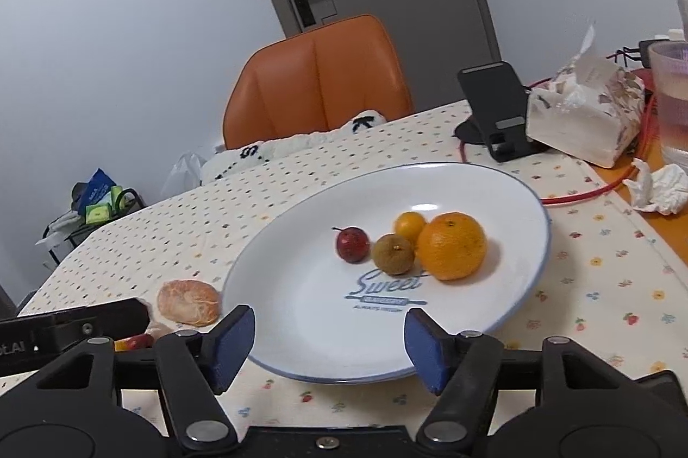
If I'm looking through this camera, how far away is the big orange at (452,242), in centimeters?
22.1 cm
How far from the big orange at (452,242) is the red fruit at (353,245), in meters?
0.081 m
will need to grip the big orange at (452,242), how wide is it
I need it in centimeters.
4.1 cm
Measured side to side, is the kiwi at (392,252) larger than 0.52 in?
Yes
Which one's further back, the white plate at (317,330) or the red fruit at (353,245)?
The red fruit
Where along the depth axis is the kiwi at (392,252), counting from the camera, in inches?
9.7 in
